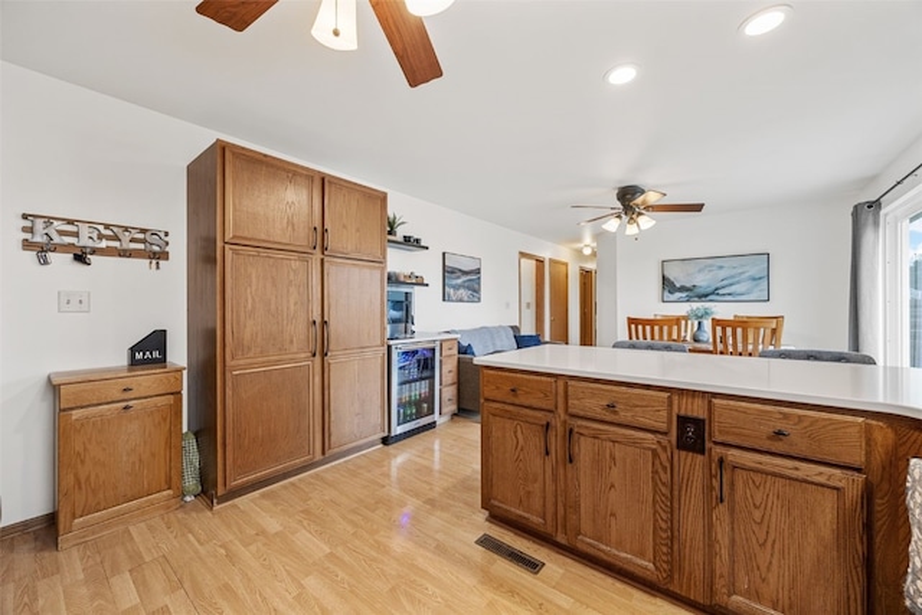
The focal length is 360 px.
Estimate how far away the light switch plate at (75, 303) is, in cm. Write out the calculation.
Edge pixels: (57, 301), (90, 301)
Real span ≈ 18.7 cm
Apparent span = 90 - 57 = 33 px
Distance from the camera = focal length · real span / apparent span = 360 · 18.7 / 33 = 204.0 cm
